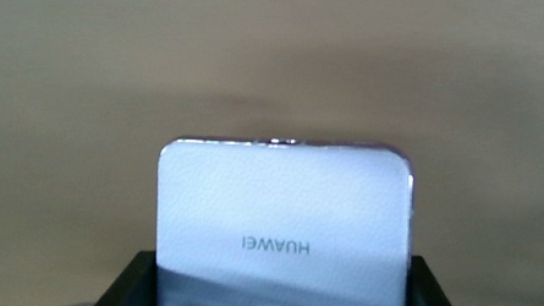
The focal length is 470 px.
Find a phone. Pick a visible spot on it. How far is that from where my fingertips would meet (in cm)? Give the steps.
Where the fingertips would meet: pixel (286, 271), depth ~ 16.4 cm
Phone: pixel (283, 234), depth ~ 13.6 cm
Ahead = object depth - fingertip depth = 13.6 - 16.4 = -2.8 cm
Right of the fingertips ~ 0.1 cm
Down from the fingertips ~ -2.1 cm
Total distance = sqrt(ahead**2 + right**2 + down**2) = sqrt((-2.8)**2 + 0.1**2 + (-2.1)**2) = 3.5 cm
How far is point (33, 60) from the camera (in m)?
0.206
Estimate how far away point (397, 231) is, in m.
0.132
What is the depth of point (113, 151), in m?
0.215
